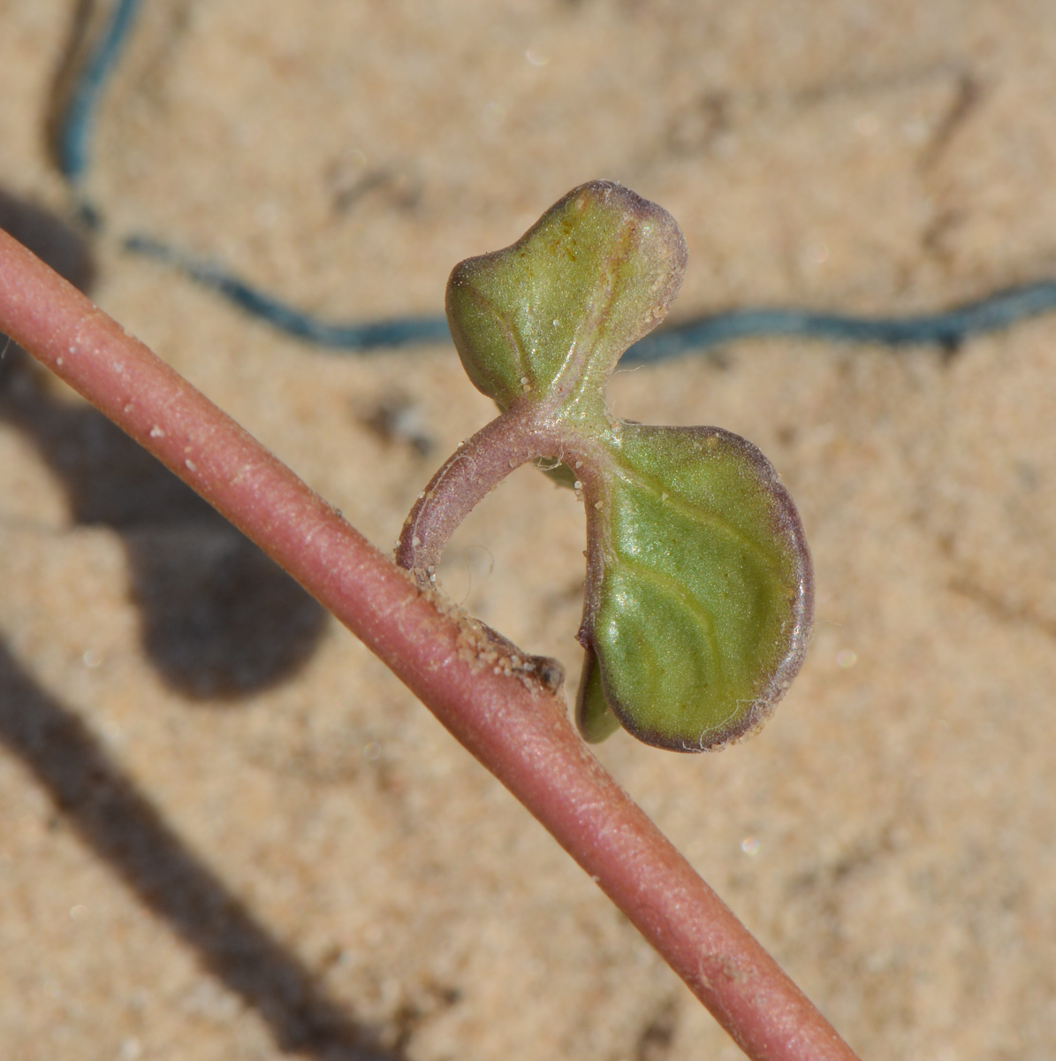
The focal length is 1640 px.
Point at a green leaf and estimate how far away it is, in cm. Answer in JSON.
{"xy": [636, 483], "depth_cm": 6.6}
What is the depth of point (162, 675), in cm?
9.4
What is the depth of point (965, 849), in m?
0.092
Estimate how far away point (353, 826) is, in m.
0.091
